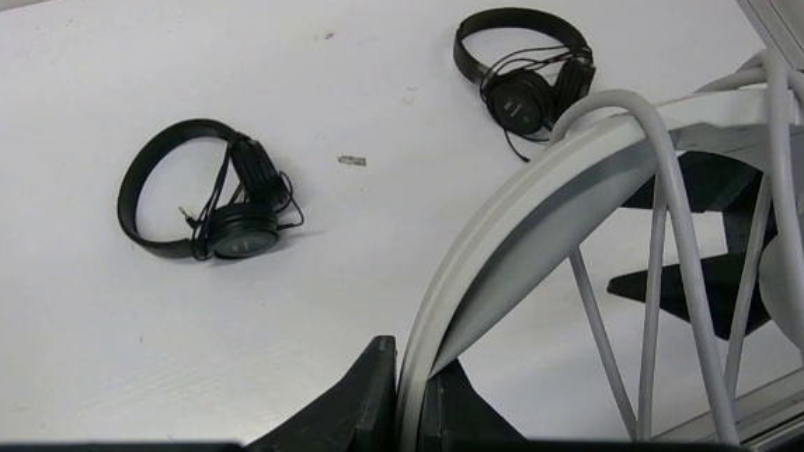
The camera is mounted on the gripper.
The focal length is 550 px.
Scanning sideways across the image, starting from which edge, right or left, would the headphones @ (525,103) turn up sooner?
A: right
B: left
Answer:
A
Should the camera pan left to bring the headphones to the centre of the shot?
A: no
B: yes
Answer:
A
